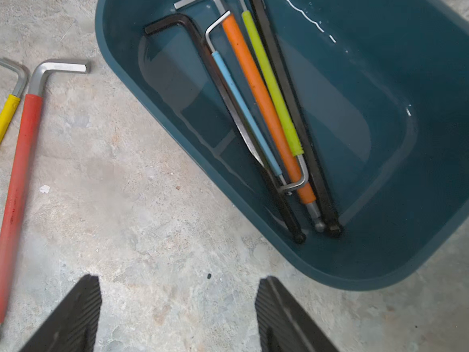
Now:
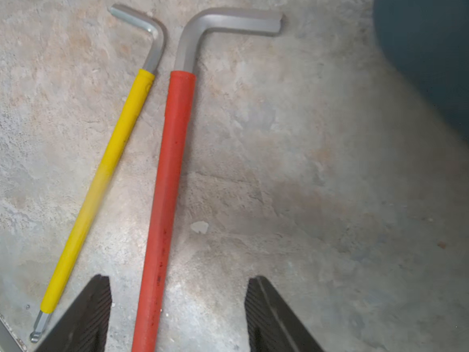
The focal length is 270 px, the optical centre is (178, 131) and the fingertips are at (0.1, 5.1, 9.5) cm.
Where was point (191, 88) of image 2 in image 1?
[38, 104]
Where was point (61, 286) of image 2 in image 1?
out of view
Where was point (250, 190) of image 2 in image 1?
[74, 163]
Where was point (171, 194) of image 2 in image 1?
[23, 167]
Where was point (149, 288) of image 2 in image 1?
[6, 227]
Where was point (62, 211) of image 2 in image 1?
out of view
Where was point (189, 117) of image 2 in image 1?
[39, 122]
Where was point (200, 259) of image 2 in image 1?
[44, 209]
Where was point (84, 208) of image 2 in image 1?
out of view
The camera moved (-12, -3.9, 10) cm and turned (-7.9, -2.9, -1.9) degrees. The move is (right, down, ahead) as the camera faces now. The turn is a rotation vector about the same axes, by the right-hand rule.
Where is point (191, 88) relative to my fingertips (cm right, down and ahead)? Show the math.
Match in image 1: (38, 104)
Lens distortion: small
With the camera's turn undone = (38, 104) rotated by (7.9, 2.9, 1.9) degrees = (53, 62)
Parallax in x = 53 - 191 = -138 px
Pixels from centre = 53 - 178 = -125 px
Depth = (focal length · move right - pixels from centre · move ahead) / parallax = (270 · (-12) - (-125) · 10) / (-138) = (-3240 - (-1250)) / (-138) = -1990 / (-138) = 14.4 cm
Right of the camera ≈ 0.7 cm
Down from the camera ≈ -2.1 cm
Offset = (right, down, depth) - fingertips = (0.7, -2.1, 14.4) - (0.1, 5.1, 9.5) = (0.6, -7.2, 4.9) cm
Between the fingers? no
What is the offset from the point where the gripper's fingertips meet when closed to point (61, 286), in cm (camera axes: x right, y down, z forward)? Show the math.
Match in image 1: out of view, so can't triangulate
Depth by eye ≈ 15.5 cm
Right of the camera ≈ -6.7 cm
Down from the camera ≈ 8.2 cm
Offset = (right, down, depth) - fingertips = (-6.7, 8.2, 15.5) - (0.1, 5.1, 9.5) = (-6.8, 3.1, 6.0) cm
Between the fingers? no
